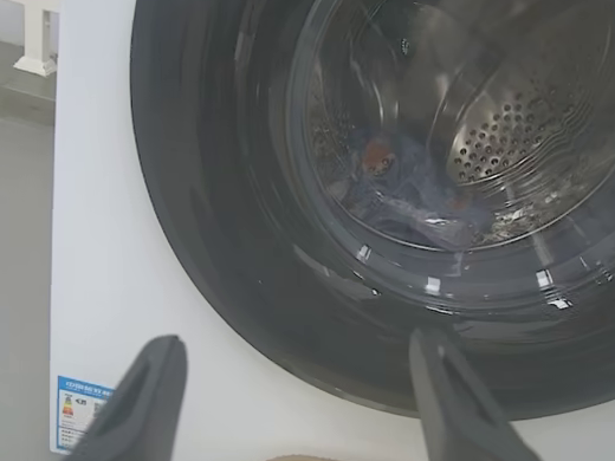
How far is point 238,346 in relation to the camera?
49.0cm

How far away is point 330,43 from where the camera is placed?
394 mm

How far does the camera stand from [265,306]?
432 mm

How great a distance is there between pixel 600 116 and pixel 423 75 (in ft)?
0.415

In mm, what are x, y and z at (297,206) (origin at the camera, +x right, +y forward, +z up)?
(-6, 426, 16)

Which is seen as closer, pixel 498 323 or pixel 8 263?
pixel 498 323

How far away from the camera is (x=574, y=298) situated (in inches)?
17.58

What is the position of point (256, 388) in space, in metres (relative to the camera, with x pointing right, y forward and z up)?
(-0.045, 0.510, -0.144)

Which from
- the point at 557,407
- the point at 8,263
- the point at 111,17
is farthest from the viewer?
the point at 8,263

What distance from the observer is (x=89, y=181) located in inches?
16.71

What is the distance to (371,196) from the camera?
45.2 centimetres

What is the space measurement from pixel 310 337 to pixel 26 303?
501mm

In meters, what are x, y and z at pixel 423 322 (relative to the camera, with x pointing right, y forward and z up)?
(0.092, 0.445, -0.073)

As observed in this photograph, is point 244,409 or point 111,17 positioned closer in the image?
point 111,17

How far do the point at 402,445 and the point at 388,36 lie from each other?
1.207 feet

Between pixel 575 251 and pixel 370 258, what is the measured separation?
0.535 feet

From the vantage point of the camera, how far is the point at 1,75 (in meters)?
1.199

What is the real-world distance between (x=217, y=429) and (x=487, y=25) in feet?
1.355

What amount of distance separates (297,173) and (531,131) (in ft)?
0.560

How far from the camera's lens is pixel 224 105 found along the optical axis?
0.379 meters

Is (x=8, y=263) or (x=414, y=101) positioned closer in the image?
(x=414, y=101)

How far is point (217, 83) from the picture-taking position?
371 millimetres

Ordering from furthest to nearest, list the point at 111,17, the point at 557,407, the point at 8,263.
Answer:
the point at 8,263
the point at 557,407
the point at 111,17
